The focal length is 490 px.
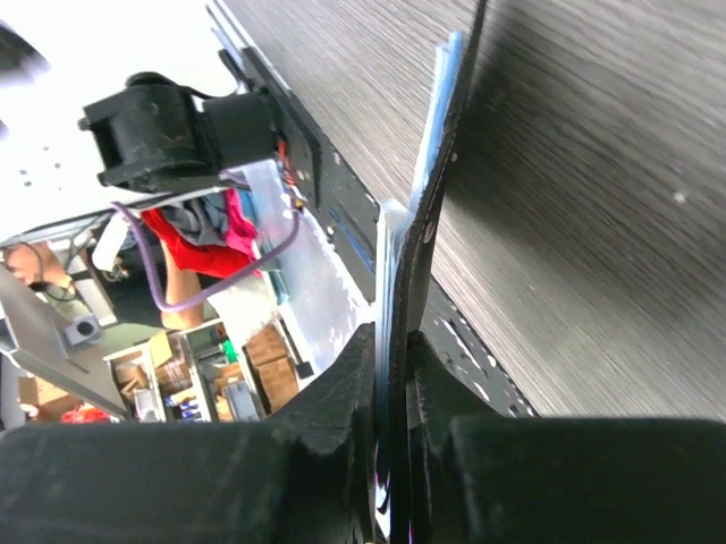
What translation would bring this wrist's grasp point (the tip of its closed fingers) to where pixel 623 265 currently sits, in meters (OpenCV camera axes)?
(0.070, -0.022, -0.006)

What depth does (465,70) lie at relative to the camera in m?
0.176

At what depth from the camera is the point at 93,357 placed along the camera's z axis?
984mm

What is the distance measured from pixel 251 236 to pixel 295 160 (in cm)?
46.8

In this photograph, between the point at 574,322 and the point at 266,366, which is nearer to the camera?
the point at 574,322

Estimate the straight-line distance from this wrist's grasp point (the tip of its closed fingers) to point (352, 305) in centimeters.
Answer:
29.9

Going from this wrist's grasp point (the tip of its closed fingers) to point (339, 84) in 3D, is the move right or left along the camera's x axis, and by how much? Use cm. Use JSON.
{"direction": "left", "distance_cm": 2.3}

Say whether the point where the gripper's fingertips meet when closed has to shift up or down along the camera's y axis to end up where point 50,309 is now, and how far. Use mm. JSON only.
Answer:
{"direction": "down", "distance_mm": 45}

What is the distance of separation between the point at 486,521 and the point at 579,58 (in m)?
0.141

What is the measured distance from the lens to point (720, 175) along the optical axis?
10.7 centimetres

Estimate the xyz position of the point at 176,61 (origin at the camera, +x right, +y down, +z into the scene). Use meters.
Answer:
(-0.254, -0.289, 0.694)

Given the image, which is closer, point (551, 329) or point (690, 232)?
point (690, 232)

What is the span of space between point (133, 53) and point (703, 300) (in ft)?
2.378

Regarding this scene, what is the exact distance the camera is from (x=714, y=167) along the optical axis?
10.8cm

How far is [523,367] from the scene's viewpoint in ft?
0.707

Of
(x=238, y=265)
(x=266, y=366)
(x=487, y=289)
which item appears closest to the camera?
(x=487, y=289)

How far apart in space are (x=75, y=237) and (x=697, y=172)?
86.6cm

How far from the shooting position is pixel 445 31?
7.55 inches

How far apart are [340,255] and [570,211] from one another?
0.921 ft

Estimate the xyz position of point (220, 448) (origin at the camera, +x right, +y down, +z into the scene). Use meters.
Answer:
(-0.010, 0.012, 0.034)

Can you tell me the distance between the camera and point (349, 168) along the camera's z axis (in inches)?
13.71

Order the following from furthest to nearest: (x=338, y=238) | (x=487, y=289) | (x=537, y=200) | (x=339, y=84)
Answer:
(x=338, y=238) → (x=339, y=84) → (x=487, y=289) → (x=537, y=200)

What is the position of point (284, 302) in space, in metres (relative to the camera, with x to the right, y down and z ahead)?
(-0.127, 0.050, 0.820)

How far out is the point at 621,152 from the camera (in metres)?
0.131

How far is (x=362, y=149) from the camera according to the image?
31.5 cm

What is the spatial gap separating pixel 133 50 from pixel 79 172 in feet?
0.988

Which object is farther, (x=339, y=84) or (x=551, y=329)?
(x=339, y=84)
